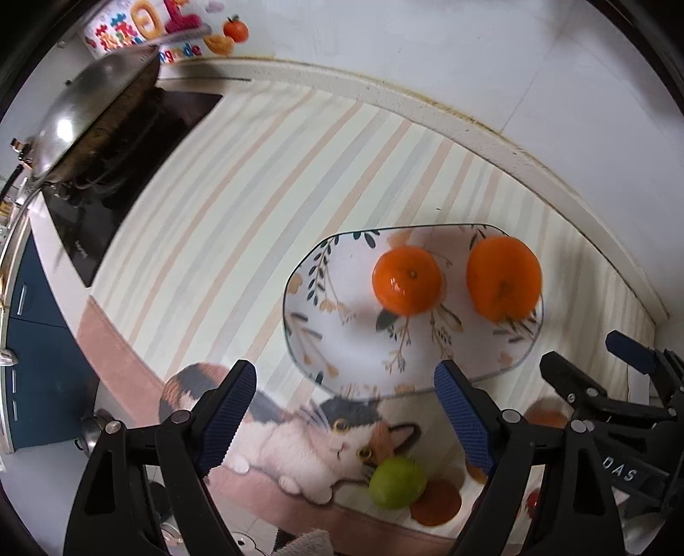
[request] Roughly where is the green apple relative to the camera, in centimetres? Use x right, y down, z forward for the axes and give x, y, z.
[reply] (4.9, 17.3, 18.8)
